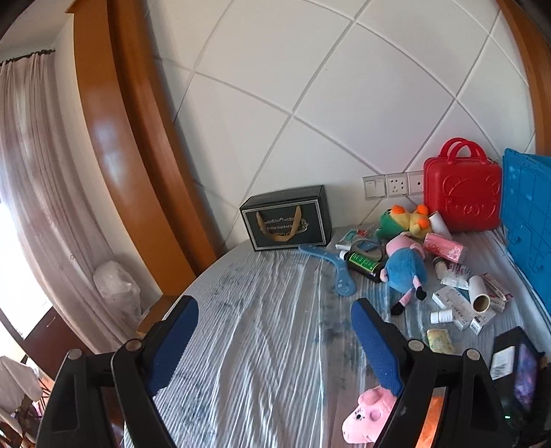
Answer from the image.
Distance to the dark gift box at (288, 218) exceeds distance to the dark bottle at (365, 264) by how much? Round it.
19 cm.
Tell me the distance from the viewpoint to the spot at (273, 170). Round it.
79 cm.
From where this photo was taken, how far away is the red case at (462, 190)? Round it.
49 cm.
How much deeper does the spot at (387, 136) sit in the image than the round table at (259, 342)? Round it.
18 cm.
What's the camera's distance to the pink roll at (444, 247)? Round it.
45 cm.
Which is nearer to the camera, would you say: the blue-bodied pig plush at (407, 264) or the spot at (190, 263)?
The blue-bodied pig plush at (407, 264).
